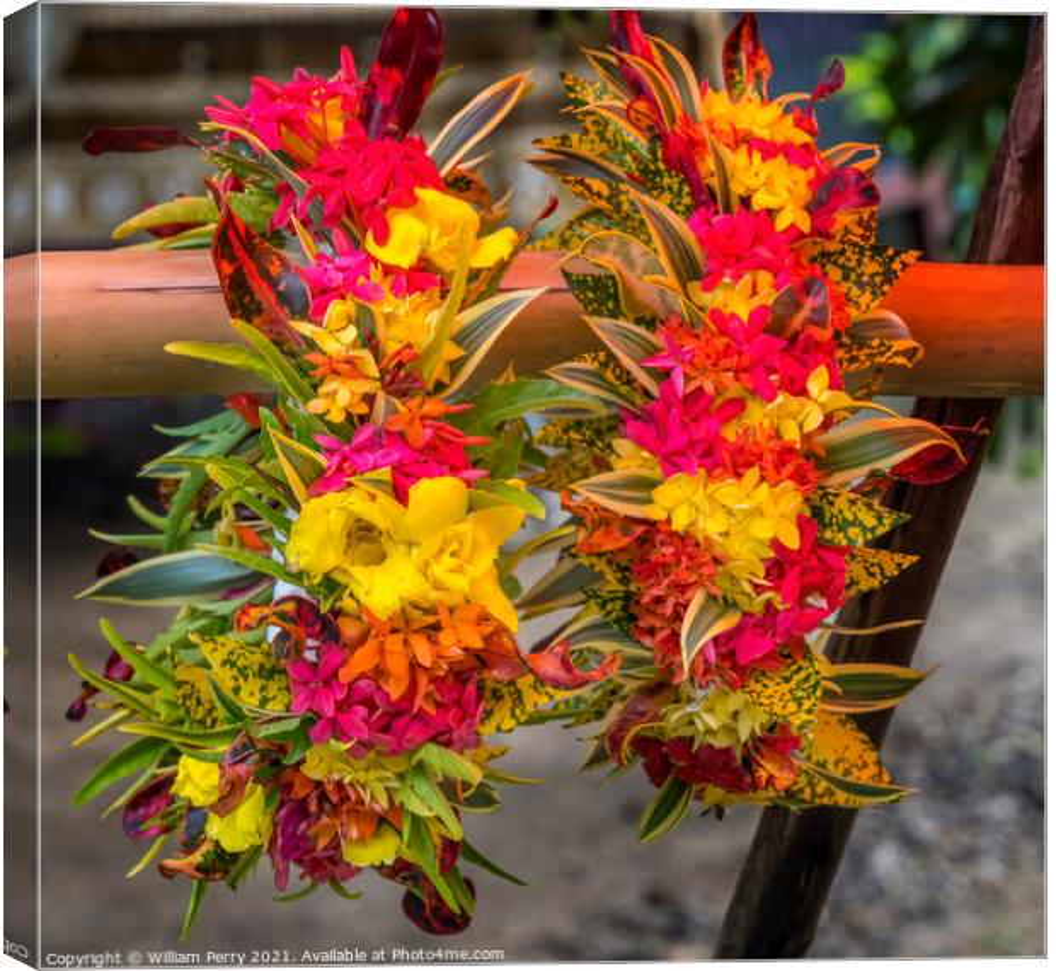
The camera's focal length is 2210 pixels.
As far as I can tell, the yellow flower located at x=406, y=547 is 31 inches from the camera.
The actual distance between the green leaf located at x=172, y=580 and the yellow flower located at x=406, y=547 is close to 6 inches.
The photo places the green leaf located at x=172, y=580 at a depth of 35 inches.
